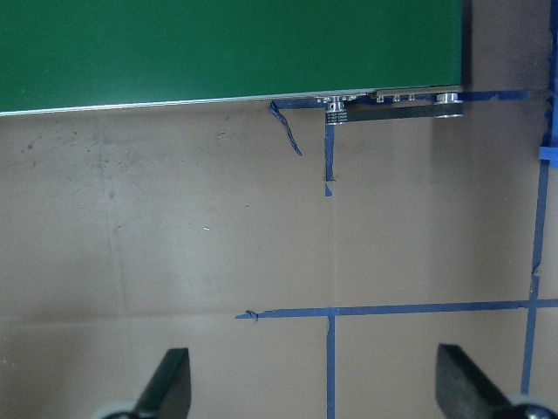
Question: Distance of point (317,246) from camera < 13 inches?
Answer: Nope.

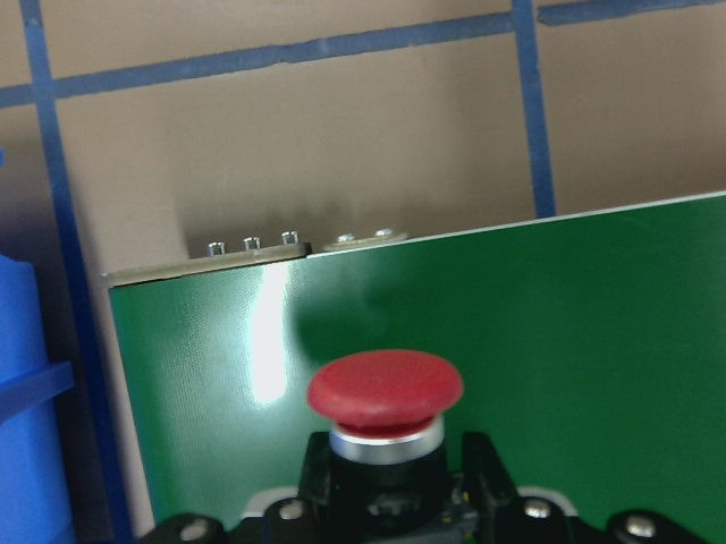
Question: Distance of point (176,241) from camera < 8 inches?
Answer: Nope.

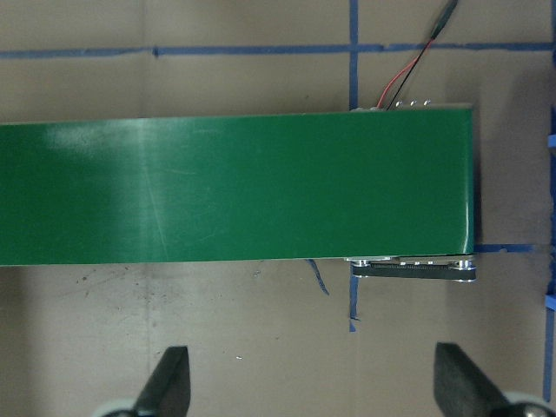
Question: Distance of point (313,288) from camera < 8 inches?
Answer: Nope.

